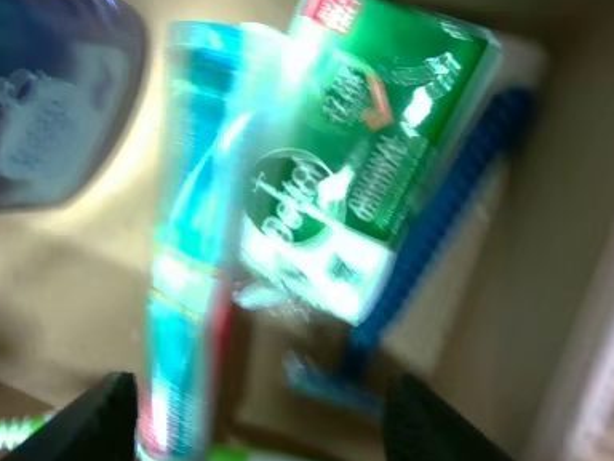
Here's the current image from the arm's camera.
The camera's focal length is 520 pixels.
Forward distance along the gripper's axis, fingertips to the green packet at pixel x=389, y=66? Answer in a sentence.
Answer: For the fingertips to be even with the green packet at pixel x=389, y=66, the arm must advance 0.074 meters.
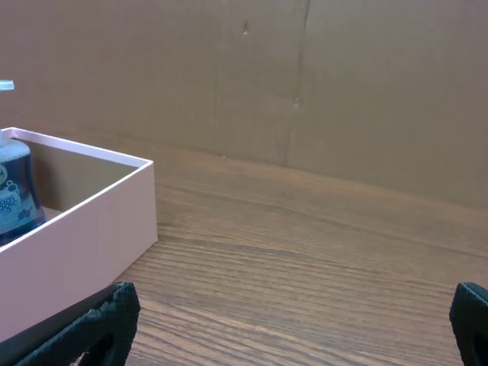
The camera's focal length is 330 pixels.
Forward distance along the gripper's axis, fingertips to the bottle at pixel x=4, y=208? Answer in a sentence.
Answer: For the fingertips to be even with the bottle at pixel x=4, y=208, the arm must advance 0.221 meters.
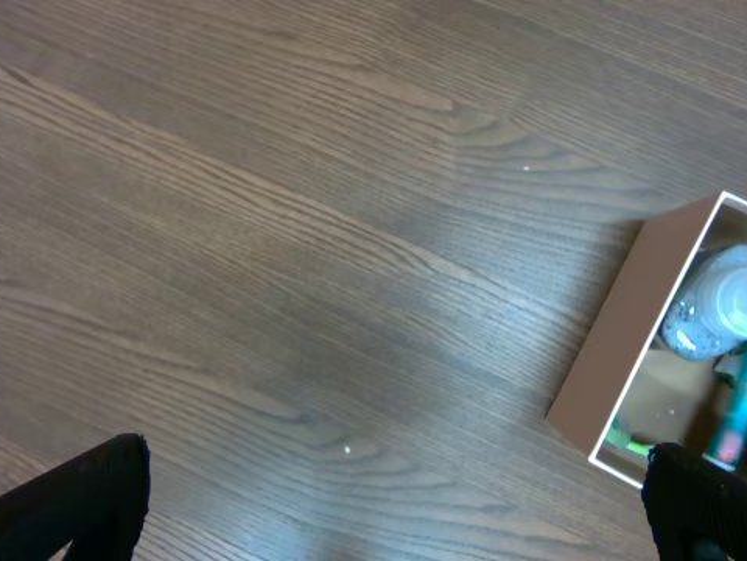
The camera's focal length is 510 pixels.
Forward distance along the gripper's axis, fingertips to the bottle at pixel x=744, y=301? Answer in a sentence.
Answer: For the fingertips to be even with the bottle at pixel x=744, y=301, the arm must advance 0.168 meters.
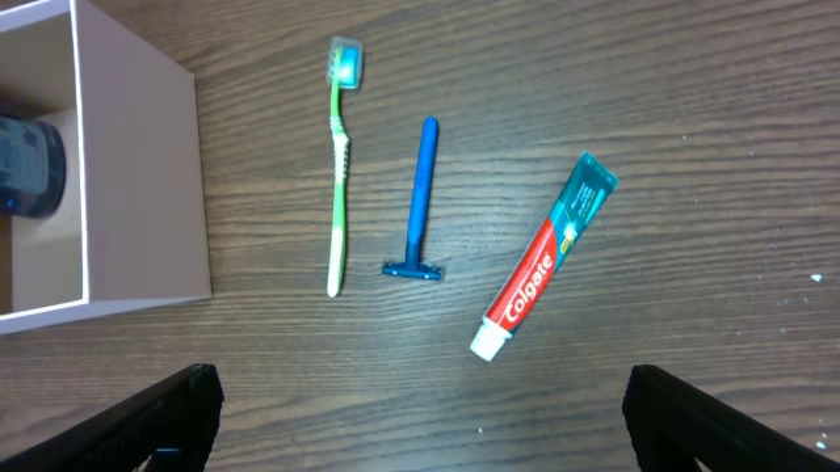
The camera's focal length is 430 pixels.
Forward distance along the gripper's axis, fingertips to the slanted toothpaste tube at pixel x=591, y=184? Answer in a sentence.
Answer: For the fingertips to be even with the slanted toothpaste tube at pixel x=591, y=184, the arm must advance 0.191 meters.
